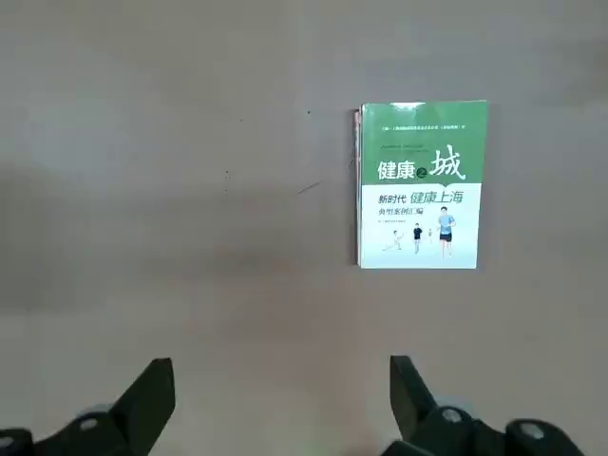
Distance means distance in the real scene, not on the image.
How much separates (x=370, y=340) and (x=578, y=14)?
1.877ft

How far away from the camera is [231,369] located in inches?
25.42

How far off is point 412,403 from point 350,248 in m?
0.486

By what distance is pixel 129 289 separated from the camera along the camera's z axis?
0.620 meters

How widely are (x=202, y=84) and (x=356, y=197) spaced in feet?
0.947

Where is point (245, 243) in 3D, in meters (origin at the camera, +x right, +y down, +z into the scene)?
(-0.097, 0.023, 0.598)

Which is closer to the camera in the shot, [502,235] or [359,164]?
[359,164]

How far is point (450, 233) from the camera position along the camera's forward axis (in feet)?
1.776

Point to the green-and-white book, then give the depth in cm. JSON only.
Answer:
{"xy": [422, 186], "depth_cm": 52.8}

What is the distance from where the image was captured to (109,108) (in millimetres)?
560

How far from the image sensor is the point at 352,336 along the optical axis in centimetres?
62.5

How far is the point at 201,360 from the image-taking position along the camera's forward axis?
0.644m

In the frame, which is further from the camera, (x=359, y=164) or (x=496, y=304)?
(x=496, y=304)

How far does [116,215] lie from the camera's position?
594 mm

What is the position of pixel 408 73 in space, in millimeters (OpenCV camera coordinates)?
(150, -229, 536)

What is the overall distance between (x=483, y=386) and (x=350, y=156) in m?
0.461

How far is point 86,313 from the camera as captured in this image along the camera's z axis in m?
0.632

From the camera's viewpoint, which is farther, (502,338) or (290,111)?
(502,338)
